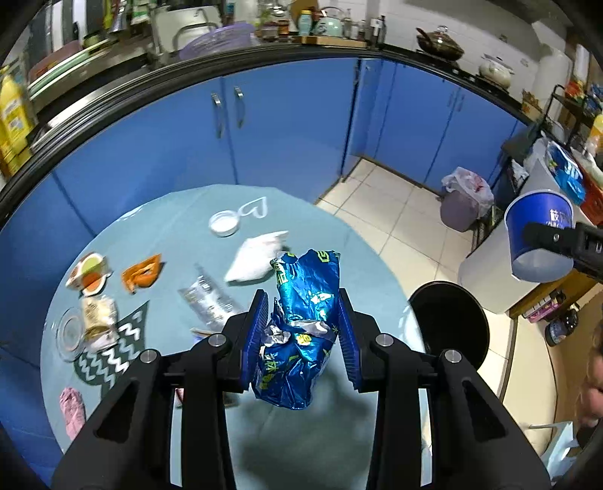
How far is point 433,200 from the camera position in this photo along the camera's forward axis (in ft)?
4.29

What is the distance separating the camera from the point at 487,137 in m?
0.86

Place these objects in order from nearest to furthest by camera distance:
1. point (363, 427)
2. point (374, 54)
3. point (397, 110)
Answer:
point (363, 427), point (374, 54), point (397, 110)

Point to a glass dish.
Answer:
(70, 334)

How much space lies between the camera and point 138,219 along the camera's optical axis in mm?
317

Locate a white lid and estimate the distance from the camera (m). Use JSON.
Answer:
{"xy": [224, 224], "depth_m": 0.300}

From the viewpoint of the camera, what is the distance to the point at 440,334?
0.51m

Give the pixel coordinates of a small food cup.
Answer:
[89, 271]

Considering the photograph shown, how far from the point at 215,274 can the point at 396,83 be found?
1.35m

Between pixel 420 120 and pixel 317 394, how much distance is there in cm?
139.2

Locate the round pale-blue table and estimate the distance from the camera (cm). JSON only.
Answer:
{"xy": [189, 211], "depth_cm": 32.9}

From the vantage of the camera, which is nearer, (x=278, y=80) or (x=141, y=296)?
(x=141, y=296)

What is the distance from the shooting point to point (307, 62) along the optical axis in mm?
542

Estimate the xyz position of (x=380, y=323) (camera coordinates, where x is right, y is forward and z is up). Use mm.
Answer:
(86, 232, -86)

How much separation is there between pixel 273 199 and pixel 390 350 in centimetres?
30.7

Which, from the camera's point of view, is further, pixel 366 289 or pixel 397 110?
pixel 397 110

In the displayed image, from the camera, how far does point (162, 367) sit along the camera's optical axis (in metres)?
0.06

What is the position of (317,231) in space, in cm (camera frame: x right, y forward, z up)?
(2.2, 31.0, 1.6)

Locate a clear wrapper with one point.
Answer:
[211,302]

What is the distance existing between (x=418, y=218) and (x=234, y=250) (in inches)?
46.63

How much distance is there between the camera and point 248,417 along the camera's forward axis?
0.17 metres

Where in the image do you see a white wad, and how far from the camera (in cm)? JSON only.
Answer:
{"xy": [256, 256], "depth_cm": 25.3}

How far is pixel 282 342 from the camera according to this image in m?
0.09
